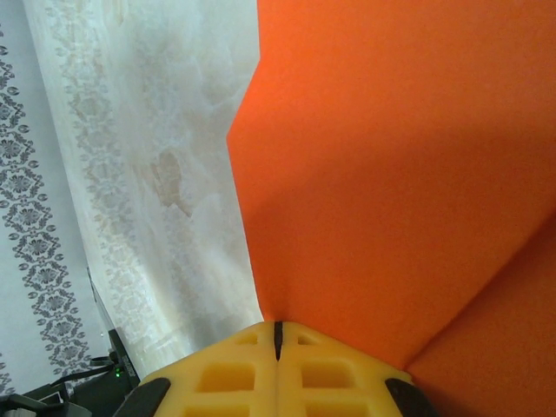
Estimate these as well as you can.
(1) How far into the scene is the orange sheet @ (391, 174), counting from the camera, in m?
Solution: Around 0.058 metres
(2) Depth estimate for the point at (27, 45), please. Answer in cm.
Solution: Around 53.6 centimetres
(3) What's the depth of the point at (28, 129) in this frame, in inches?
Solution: Around 22.1 inches
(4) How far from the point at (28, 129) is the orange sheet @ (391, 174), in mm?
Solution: Around 679 millimetres
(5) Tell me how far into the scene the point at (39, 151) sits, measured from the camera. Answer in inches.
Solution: Around 22.8 inches
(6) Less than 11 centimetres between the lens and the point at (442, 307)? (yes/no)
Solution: Yes
